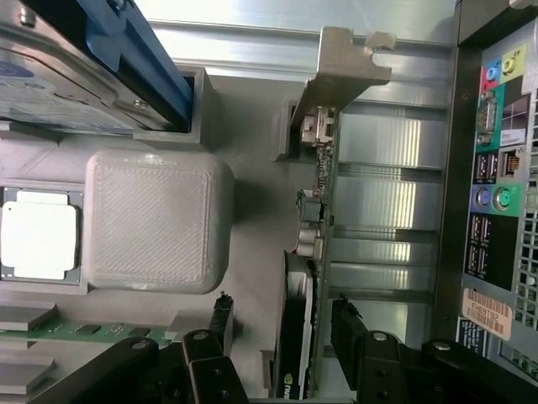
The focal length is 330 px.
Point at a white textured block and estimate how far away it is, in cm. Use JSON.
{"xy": [157, 209], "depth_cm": 6.4}
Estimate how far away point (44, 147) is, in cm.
19.8
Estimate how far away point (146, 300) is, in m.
0.20
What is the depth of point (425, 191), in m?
0.21
